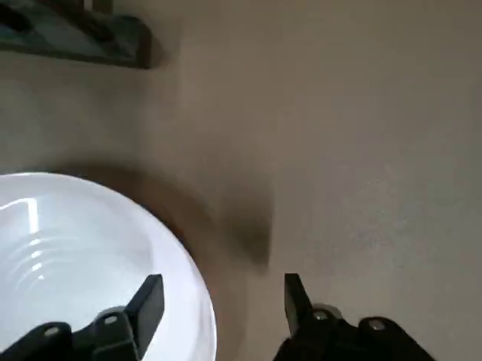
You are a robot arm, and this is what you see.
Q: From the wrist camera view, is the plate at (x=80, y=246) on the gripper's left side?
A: Yes
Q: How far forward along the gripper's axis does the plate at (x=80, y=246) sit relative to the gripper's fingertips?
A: 18 millimetres or so.
